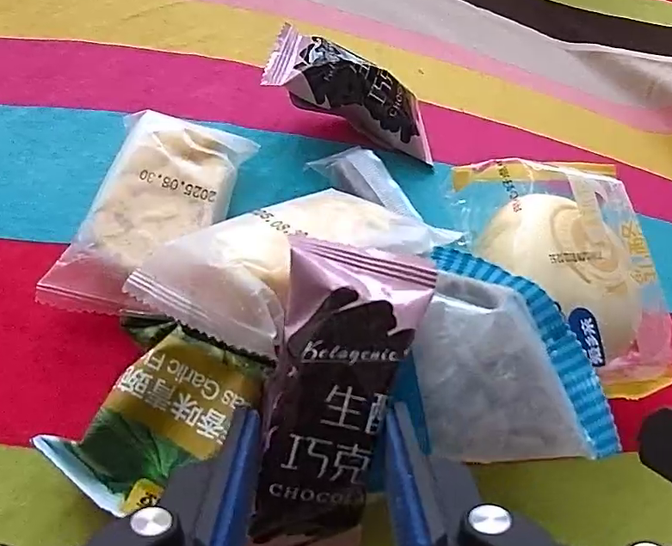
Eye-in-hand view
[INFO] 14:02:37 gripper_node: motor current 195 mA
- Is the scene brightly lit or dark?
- The scene is brightly lit, so the colours of the cloth and wrappers show clearly.
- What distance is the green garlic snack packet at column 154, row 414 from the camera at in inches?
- 4.8 inches
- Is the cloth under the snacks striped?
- Yes, the cloth has colourful stripes.
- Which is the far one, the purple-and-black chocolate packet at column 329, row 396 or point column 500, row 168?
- point column 500, row 168
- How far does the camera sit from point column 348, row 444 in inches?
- 4.5 inches
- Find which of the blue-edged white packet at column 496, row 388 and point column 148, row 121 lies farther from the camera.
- point column 148, row 121
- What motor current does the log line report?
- The log line reports a motor current of 195 mA.
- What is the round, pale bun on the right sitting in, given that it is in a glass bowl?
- It isn't in a glass bowl; the round, pale bun is in a clear plastic wrapper.
